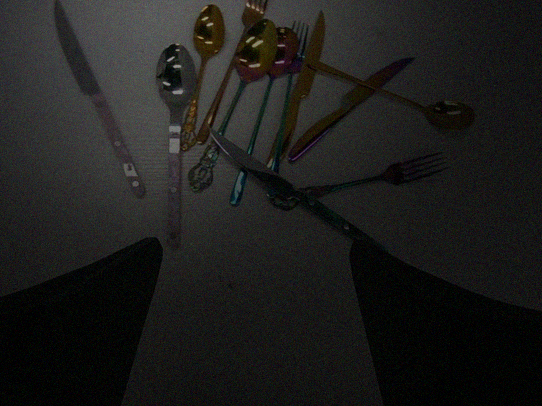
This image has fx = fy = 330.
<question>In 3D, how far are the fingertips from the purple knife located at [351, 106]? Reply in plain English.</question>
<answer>Distance from the claw tips to the purple knife located at [351, 106] is estimated at 28.9 centimetres.</answer>
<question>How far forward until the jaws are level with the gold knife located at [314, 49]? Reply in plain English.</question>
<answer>The gripper's remaining advance to be level with the gold knife located at [314, 49] is 31.0 centimetres.</answer>
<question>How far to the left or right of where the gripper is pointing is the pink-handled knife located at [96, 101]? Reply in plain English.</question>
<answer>Taken left-right from the claw, the pink-handled knife located at [96, 101] is located 17.1 centimetres to the left.</answer>
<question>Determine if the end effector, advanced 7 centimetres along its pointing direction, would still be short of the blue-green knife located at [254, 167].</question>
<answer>yes</answer>
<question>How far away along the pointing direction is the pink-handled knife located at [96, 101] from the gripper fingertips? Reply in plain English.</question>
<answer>Along the tool axis, the pink-handled knife located at [96, 101] sits beyond the tool tip by 21.5 centimetres.</answer>
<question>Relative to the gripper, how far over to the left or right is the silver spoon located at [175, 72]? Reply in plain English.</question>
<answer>To be in line with the silver spoon located at [175, 72], the fingertips should slide 8.9 centimetres to the left.</answer>
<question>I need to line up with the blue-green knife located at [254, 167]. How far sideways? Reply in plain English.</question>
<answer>For the fingers to line up with the blue-green knife located at [254, 167], the hand should shift 0.9 centimetres to the left.</answer>
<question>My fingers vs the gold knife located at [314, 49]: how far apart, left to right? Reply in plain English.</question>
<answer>With respect to the gripper tips, the lateral displacement of the gold knife located at [314, 49] is 5.9 centimetres to the right.</answer>
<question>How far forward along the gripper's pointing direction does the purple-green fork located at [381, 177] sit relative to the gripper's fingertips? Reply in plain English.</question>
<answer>Depth-wise, along the approach, the purple-green fork located at [381, 177] lies in front of the fingers by 18.4 centimetres.</answer>
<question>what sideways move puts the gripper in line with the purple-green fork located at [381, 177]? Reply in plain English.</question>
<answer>To line the gripper up with the purple-green fork located at [381, 177], it needs to move 13.4 centimetres to the right.</answer>
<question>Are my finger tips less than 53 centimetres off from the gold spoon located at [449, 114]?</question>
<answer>yes</answer>
